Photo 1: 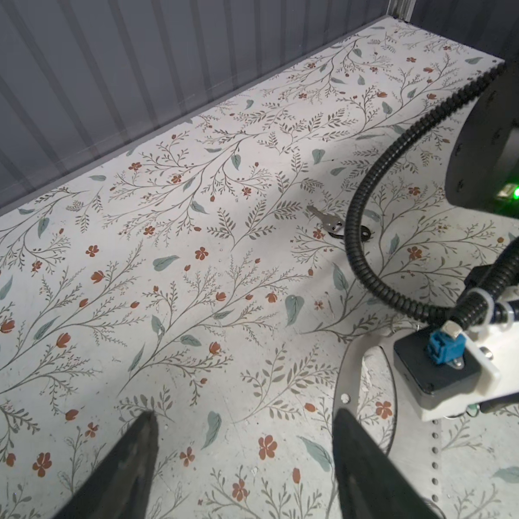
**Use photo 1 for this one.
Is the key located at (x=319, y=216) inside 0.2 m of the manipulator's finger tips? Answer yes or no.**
no

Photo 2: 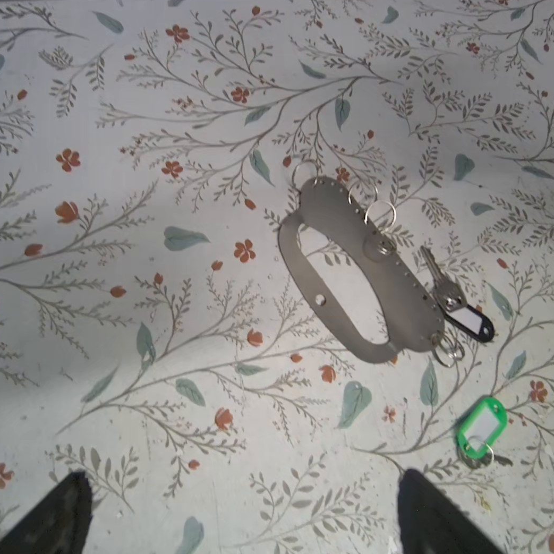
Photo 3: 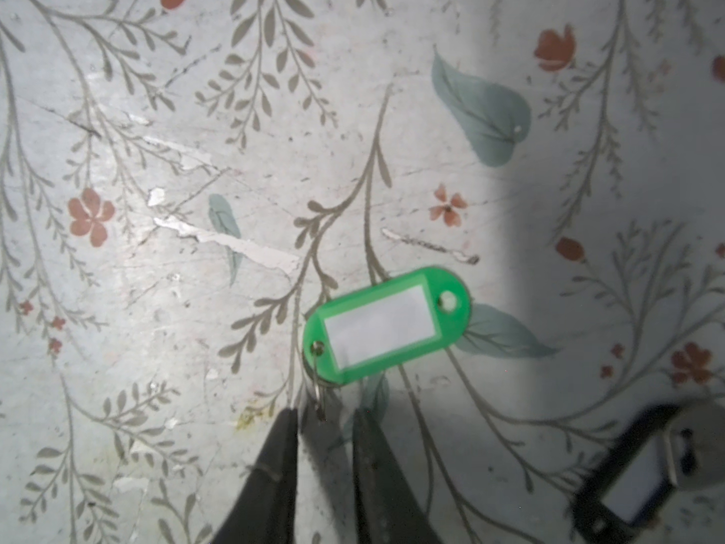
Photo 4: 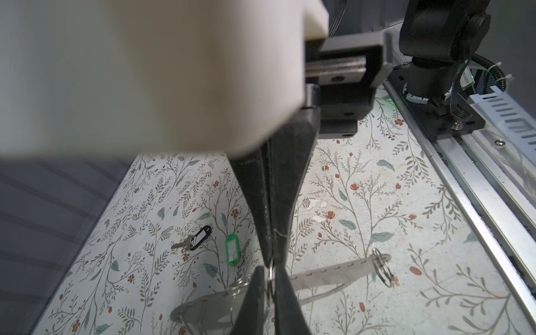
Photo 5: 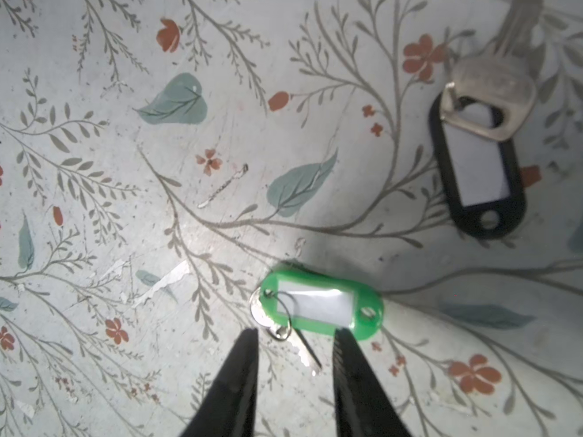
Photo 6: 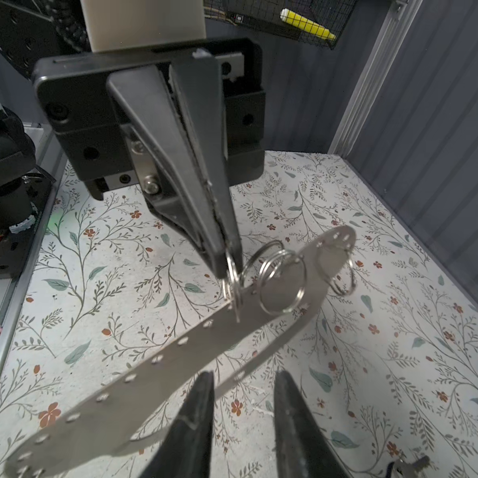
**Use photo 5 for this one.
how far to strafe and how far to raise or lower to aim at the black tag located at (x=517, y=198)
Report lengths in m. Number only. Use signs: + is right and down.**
(+0.071, -0.039)

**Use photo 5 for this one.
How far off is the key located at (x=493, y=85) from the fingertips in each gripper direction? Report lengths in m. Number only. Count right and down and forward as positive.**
(+0.062, -0.069, +0.031)

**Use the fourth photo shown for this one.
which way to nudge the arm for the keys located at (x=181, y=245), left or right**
left

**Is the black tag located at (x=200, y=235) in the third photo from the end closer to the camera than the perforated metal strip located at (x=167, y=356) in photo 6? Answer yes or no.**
no

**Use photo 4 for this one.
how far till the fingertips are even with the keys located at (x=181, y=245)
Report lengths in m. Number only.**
0.185

